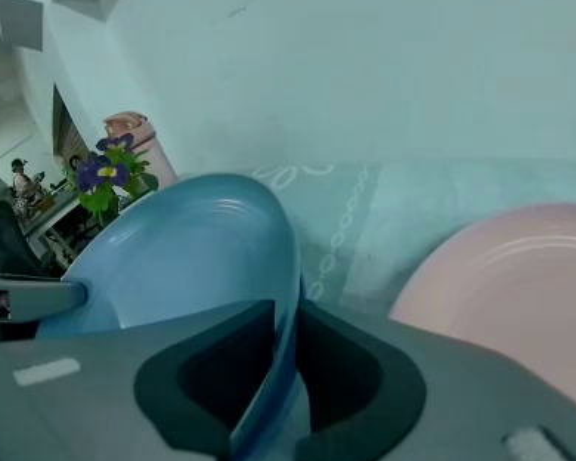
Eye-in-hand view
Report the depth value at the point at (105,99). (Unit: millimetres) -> 536 mm
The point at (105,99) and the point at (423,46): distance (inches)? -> 35.0 in
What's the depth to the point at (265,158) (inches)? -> 20.7 in
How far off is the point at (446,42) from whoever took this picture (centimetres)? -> 19.2 cm
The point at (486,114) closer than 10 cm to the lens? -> no
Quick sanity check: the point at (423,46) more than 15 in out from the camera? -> no
